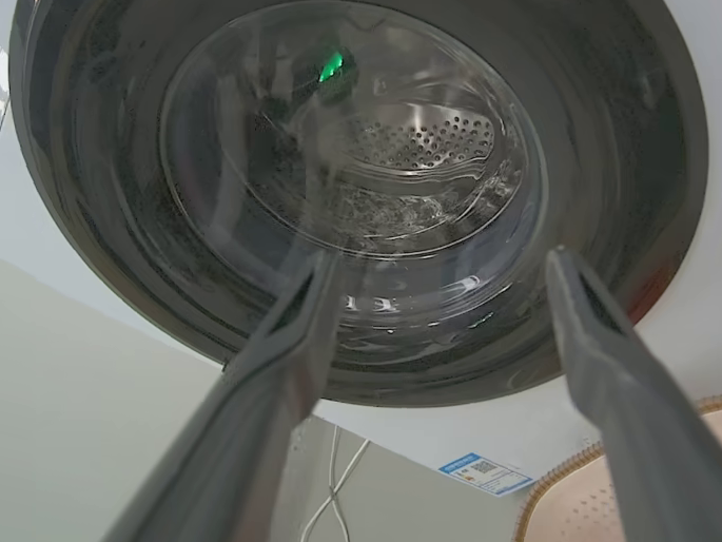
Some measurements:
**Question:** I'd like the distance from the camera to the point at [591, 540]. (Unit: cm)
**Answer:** approx. 55.8cm

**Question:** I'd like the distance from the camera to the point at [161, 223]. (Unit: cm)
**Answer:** approx. 47.3cm

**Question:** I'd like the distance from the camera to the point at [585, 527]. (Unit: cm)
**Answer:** approx. 55.6cm

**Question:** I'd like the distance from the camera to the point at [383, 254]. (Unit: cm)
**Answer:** approx. 51.9cm

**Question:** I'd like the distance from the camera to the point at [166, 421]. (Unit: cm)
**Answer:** approx. 133.1cm

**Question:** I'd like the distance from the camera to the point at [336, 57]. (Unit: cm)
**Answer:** approx. 38.0cm

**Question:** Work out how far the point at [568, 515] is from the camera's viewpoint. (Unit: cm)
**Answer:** approx. 55.3cm

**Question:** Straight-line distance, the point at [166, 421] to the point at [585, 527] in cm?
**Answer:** approx. 104.7cm

